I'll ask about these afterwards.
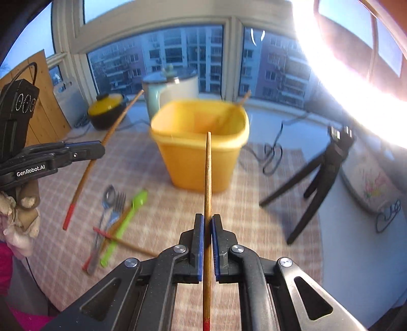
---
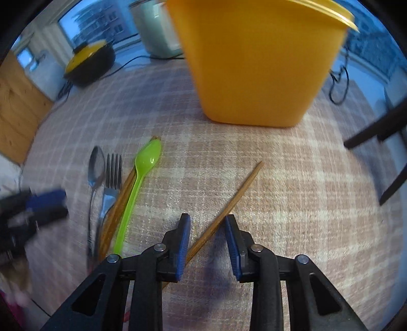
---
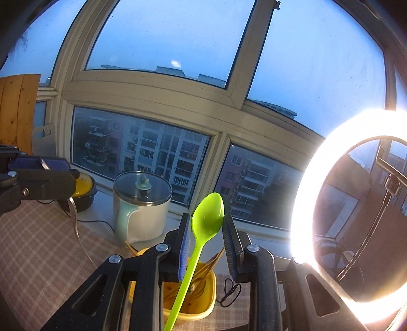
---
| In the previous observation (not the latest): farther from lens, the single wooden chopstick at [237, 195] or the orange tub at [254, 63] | single wooden chopstick |
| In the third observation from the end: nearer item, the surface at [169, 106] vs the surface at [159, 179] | surface at [169, 106] |
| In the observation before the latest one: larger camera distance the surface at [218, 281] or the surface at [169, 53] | surface at [169, 53] |
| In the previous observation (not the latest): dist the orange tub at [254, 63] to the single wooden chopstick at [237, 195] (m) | 0.106 |
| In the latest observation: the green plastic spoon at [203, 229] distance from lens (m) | 0.120 |
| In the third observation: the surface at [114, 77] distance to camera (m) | 0.378 |
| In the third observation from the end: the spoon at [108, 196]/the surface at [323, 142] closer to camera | spoon at [108, 196] |
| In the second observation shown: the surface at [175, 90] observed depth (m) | 0.193 |
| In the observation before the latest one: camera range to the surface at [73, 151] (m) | 0.188 |
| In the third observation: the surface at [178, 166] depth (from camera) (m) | 0.552 |
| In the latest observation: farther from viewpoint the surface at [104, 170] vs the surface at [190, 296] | surface at [104, 170] |
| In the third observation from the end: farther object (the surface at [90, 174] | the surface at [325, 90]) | surface at [325, 90] |
